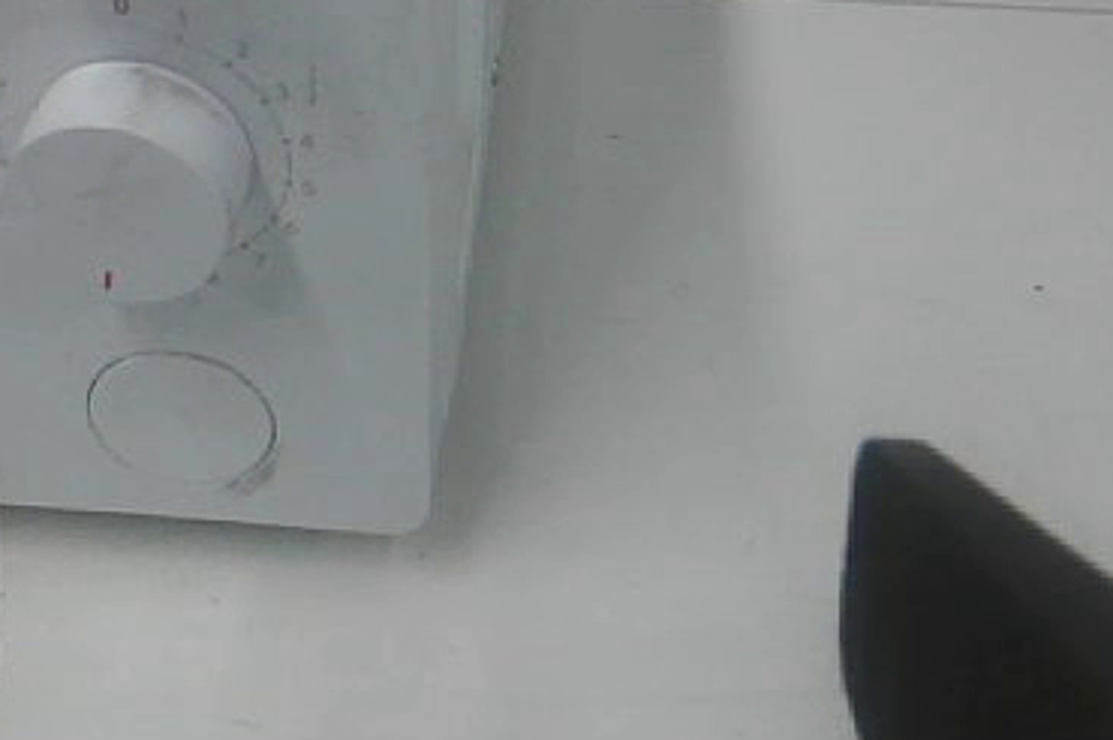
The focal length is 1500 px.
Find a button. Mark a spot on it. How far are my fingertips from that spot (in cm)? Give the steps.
Where the fingertips would meet: at (427, 541), depth ~ 12.0 cm
Button: at (175, 419), depth ~ 28.3 cm
Ahead = object depth - fingertip depth = 28.3 - 12.0 = 16.3 cm
Right of the fingertips ~ -4.7 cm
Down from the fingertips ~ 1.9 cm
Total distance = sqrt(ahead**2 + right**2 + down**2) = sqrt(16.3**2 + (-4.7)**2 + 1.9**2) = 17.1 cm
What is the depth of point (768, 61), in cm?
47.0
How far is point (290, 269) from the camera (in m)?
0.258
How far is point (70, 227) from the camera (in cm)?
23.6
